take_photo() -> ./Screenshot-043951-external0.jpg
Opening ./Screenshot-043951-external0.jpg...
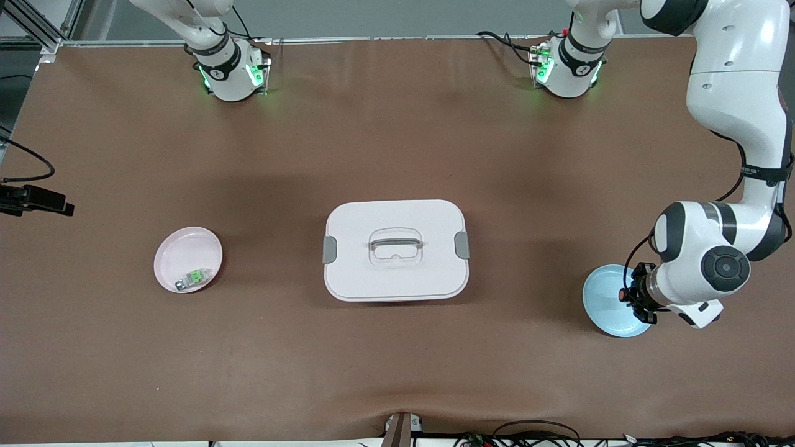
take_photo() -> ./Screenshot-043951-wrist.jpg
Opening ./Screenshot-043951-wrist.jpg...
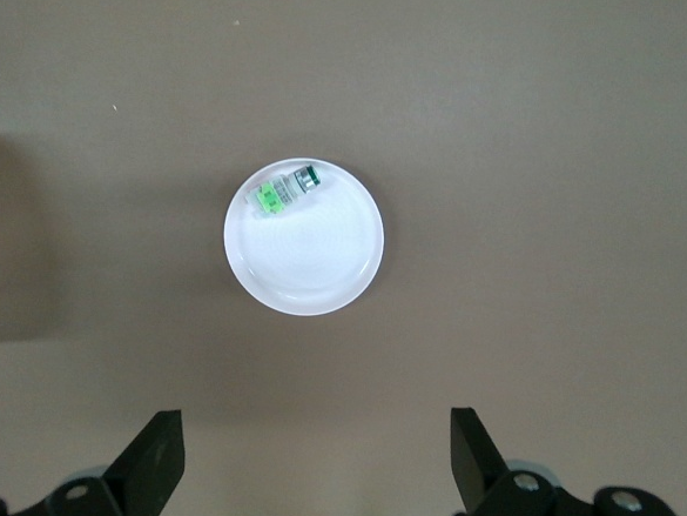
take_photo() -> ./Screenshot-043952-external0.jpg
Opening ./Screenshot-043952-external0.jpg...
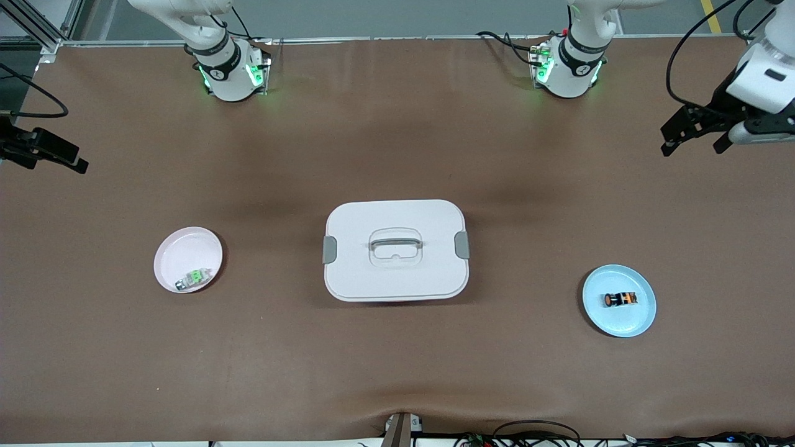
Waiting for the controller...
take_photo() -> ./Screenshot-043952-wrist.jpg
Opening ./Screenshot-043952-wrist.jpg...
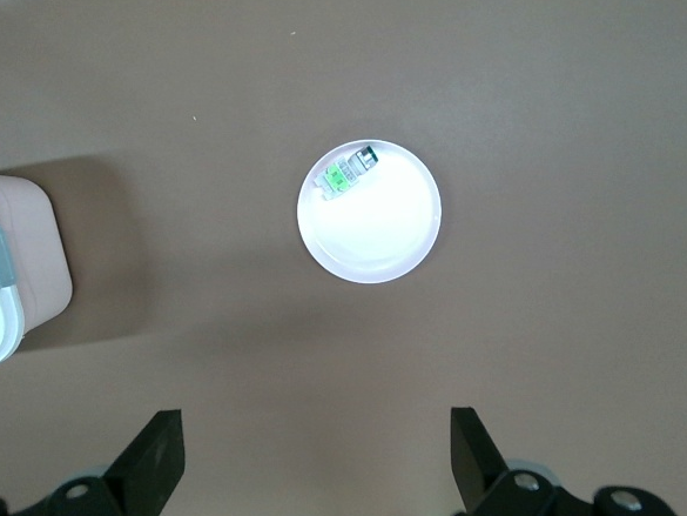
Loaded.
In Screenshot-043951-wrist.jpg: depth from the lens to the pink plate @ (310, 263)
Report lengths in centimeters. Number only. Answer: 54.7
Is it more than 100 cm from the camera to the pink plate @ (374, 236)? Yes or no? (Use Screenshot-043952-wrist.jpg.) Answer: no
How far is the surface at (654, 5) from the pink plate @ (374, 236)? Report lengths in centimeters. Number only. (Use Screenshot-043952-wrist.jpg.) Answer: 43.9
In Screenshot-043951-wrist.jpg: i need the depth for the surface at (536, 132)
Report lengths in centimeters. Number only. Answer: 50.3
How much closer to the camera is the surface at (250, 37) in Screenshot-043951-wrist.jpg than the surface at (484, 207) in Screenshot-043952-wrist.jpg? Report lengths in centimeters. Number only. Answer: 10.2
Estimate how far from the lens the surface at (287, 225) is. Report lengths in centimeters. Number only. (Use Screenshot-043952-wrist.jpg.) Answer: 61.1
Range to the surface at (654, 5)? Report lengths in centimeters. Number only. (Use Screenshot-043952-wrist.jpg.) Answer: 53.7
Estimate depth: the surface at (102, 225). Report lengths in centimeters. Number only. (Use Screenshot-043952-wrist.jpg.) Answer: 62.6
